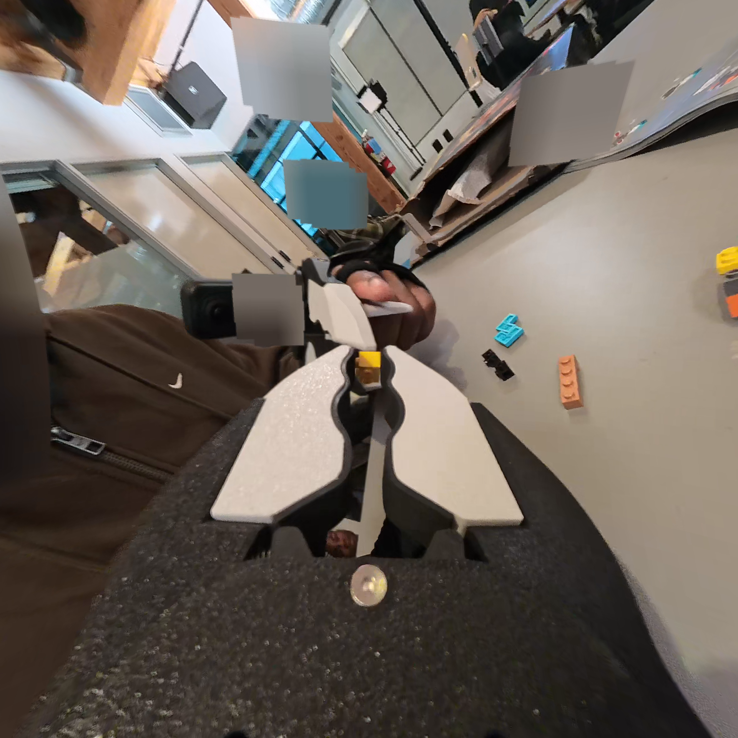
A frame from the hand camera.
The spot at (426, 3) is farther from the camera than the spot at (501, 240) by four thousand eighty-two millimetres.
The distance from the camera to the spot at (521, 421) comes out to one hundred seventy-six millimetres.
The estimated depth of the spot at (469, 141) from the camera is four hundred thirty-four millimetres.
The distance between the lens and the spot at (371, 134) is four thousand eight hundred fifteen millimetres.
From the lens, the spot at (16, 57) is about two thousand forty-nine millimetres away.
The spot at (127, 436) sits two hundred sixty millimetres from the camera.
